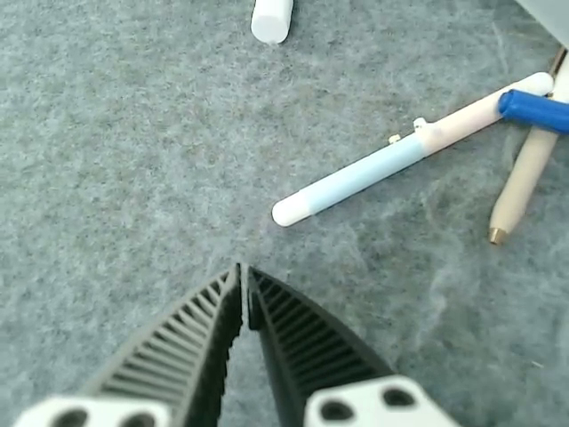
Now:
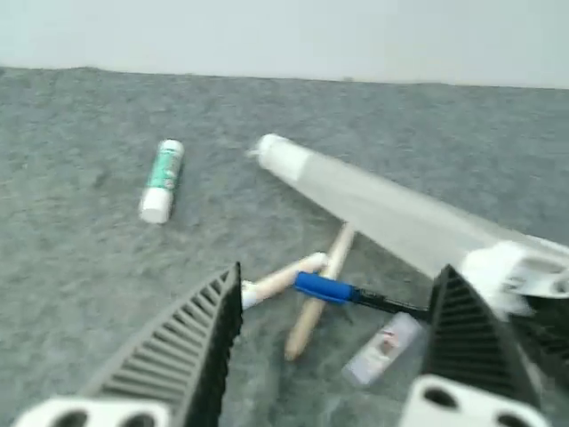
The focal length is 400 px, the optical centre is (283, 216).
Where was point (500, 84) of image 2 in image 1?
out of view
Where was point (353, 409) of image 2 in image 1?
out of view
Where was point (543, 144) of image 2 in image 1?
out of view
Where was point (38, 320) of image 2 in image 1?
[135, 178]
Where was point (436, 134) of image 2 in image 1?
out of view
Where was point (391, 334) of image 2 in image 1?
out of view
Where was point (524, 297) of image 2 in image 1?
out of view
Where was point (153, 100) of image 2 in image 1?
out of view
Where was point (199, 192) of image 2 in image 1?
out of view
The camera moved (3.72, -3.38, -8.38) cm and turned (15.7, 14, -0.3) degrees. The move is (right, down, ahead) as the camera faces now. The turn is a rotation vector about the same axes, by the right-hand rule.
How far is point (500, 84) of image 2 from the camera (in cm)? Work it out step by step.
In image 1: out of view, so can't triangulate
Depth by eye ≈ 45.7 cm
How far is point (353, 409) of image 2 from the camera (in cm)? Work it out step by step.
In image 1: out of view, so can't triangulate
Depth by eye ≈ 23.1 cm
